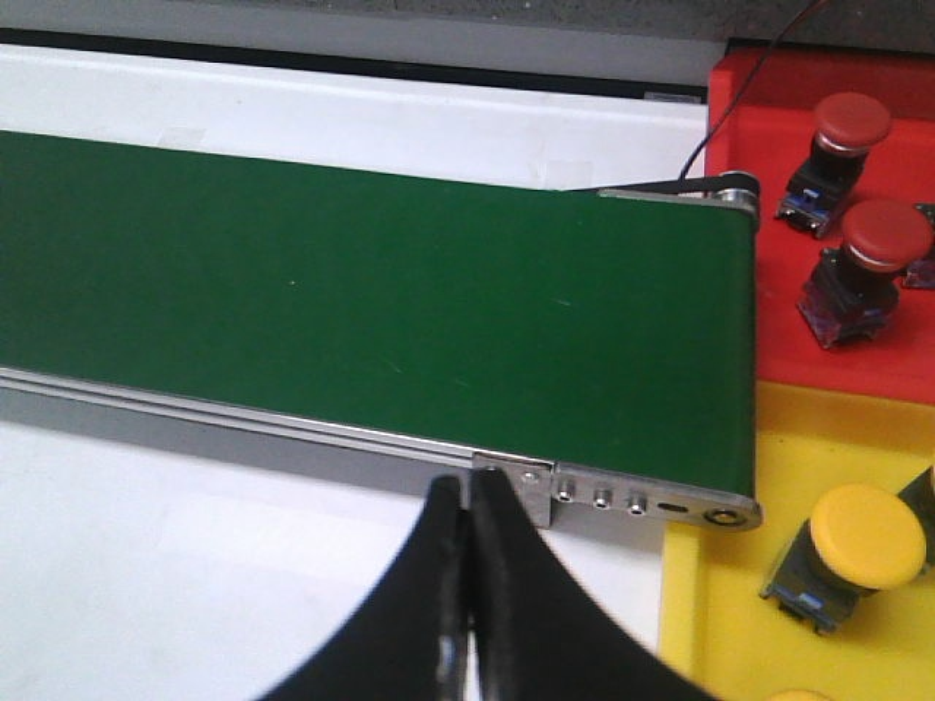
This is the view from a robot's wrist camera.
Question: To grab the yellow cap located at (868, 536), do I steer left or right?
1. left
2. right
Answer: 2.

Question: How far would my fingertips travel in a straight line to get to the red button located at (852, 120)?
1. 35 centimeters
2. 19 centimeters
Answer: 1.

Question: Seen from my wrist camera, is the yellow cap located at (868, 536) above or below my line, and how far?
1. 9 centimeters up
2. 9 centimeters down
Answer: 2.

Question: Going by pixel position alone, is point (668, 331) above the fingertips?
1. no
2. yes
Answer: 2.

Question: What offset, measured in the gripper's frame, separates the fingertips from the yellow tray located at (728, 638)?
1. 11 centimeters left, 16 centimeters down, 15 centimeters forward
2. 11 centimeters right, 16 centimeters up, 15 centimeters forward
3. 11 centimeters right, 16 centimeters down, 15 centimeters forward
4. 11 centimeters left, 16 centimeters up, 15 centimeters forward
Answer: 3.

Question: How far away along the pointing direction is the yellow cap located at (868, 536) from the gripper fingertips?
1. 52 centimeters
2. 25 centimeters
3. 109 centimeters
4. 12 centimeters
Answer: 4.

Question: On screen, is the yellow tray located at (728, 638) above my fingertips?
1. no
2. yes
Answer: 1.

